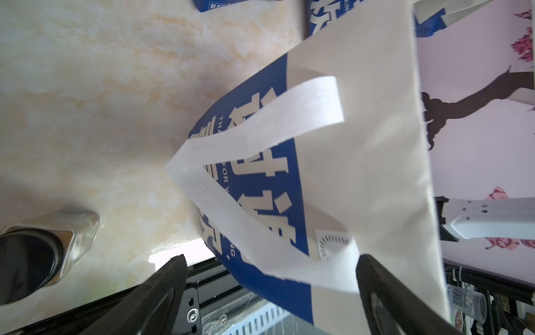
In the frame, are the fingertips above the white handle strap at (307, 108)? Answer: no
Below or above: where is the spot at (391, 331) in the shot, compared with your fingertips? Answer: below
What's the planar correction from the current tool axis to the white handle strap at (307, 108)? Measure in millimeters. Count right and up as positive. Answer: 20, 67
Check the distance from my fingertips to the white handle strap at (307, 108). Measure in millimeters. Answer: 79
